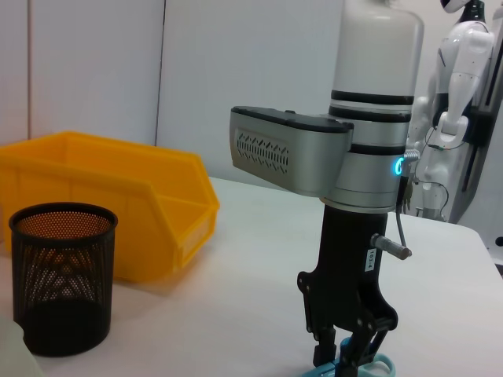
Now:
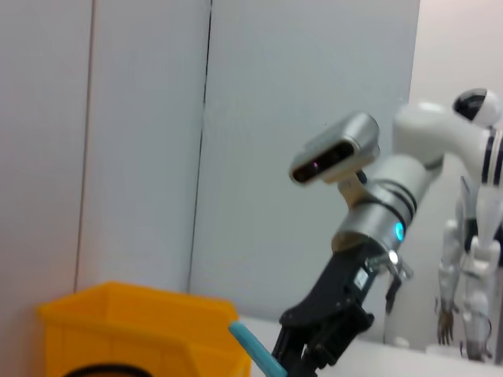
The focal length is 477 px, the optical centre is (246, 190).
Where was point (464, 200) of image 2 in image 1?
[438, 74]
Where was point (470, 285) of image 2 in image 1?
[433, 158]
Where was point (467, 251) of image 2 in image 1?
[434, 126]
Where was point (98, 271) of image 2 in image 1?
[54, 118]
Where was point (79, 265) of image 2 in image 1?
[32, 110]
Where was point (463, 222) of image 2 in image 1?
[434, 97]
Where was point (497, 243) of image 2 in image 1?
[466, 118]
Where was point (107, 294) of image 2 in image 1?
[65, 143]
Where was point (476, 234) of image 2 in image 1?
[446, 109]
